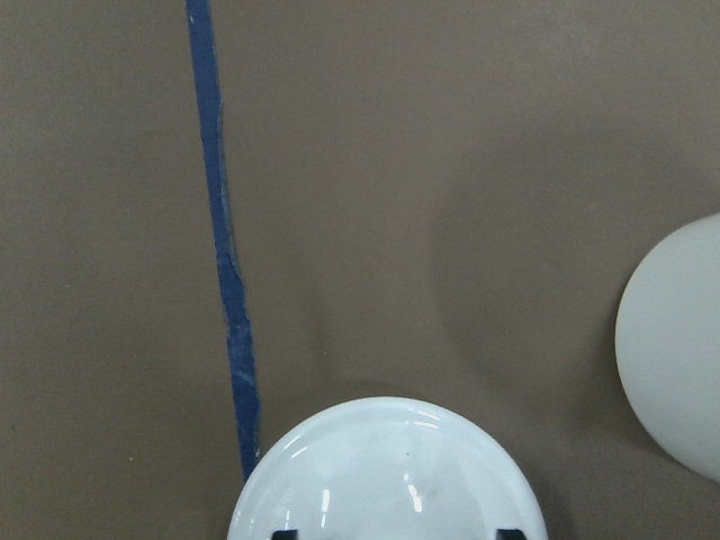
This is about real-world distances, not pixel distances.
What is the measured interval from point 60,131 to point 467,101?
161 millimetres

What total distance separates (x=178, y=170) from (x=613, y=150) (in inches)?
6.68

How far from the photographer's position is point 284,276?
199mm

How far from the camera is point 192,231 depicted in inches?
7.91

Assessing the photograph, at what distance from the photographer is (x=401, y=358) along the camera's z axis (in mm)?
196

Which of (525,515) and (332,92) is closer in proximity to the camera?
(525,515)

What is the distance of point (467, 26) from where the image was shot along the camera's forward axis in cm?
20.9

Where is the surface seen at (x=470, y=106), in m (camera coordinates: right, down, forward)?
(0.044, -0.065, 0.205)

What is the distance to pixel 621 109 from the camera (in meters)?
0.20

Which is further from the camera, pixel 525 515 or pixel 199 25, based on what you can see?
pixel 199 25

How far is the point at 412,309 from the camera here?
197 millimetres

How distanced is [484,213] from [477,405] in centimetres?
7.3

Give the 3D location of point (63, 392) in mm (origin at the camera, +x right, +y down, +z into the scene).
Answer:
(-111, 45, 195)

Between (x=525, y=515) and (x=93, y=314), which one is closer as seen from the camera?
(x=525, y=515)

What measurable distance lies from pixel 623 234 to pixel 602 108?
0.05 m

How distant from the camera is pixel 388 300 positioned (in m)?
0.20

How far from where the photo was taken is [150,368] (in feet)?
0.64

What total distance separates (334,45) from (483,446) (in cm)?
16.1

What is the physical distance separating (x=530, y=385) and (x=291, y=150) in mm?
127

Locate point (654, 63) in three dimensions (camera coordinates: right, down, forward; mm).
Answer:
(117, -83, 207)

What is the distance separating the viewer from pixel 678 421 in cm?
16.3
